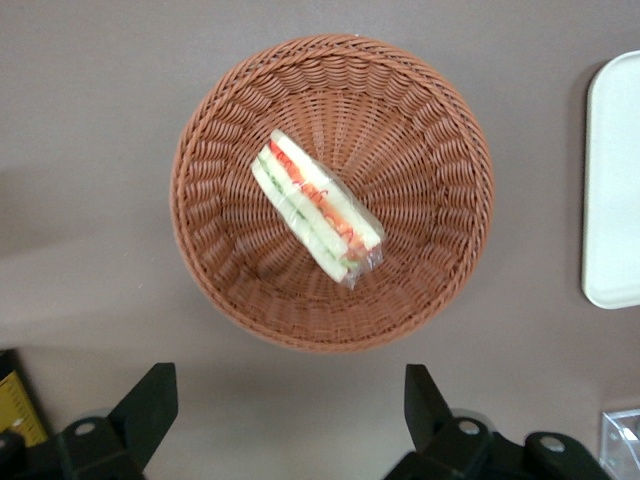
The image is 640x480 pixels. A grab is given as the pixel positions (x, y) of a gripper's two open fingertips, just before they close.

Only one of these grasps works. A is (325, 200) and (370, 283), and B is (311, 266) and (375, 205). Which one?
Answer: B

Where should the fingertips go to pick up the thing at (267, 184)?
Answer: [[305, 263], [370, 198]]

